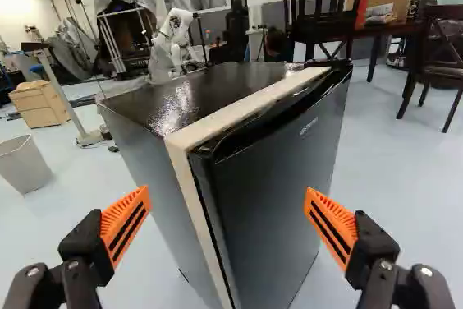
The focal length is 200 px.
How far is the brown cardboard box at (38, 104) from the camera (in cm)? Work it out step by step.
Real size ≈ 69.7 cm
Edge pixels: (25, 82), (51, 125)
Size in the image = √((51 - 25)² + (125 - 82)²) = 50 px
Depth = focal length · real size / size in the image = 200 · 69.7 / 50 = 278.8 cm
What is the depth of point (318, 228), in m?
0.16
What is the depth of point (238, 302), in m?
0.40
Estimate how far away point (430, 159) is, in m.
1.31
